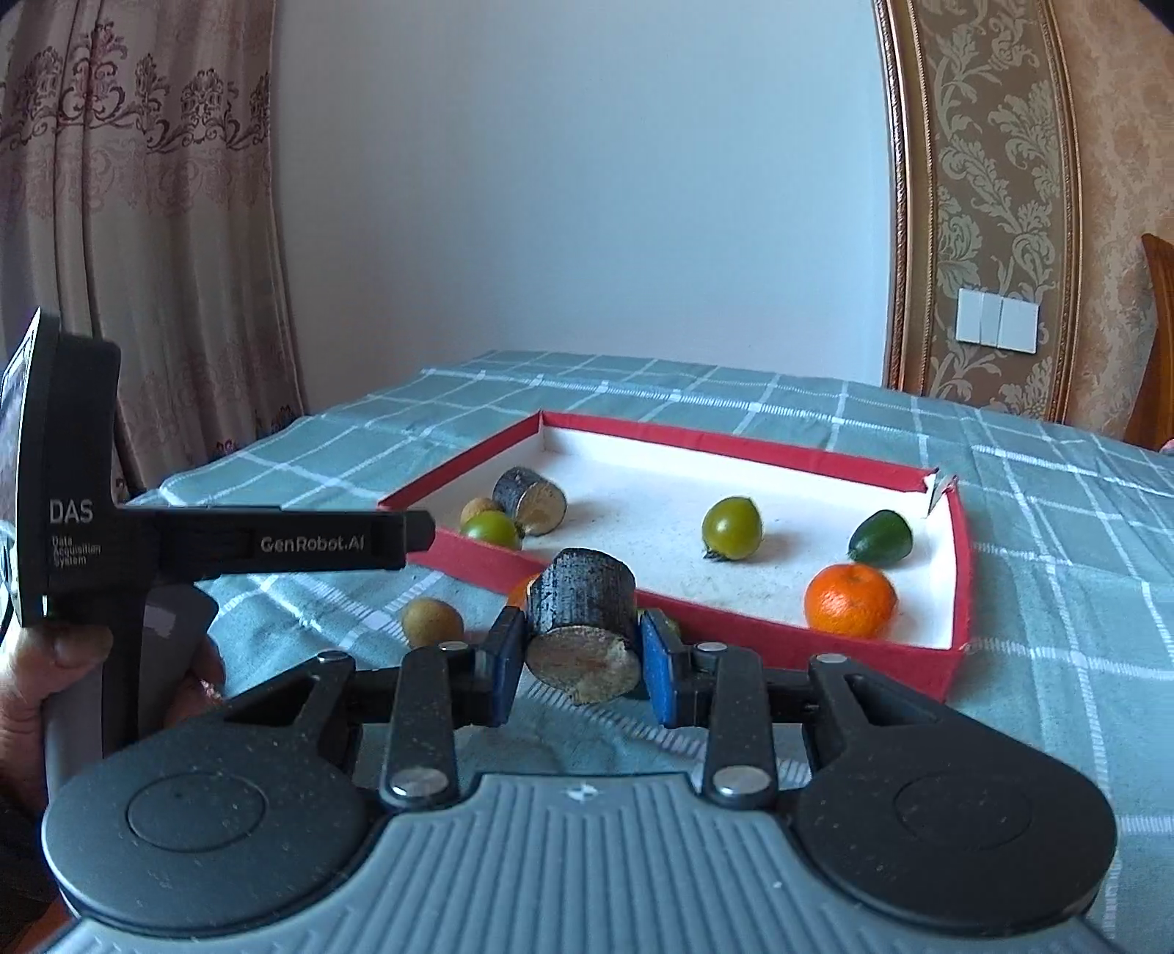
> Would taping a card over the left half of the image leave the orange @ (850,597) mostly uncovered?
yes
> Does nudging the small brown round fruit @ (430,621) on its left side, as the camera sees it, move it farther or closer, relative to the green avocado-like fruit @ (882,541)?
closer
> In the image, which direction should the small brown round fruit @ (430,621) be nudged to increase its distance from the orange @ (850,597), left or right?
left
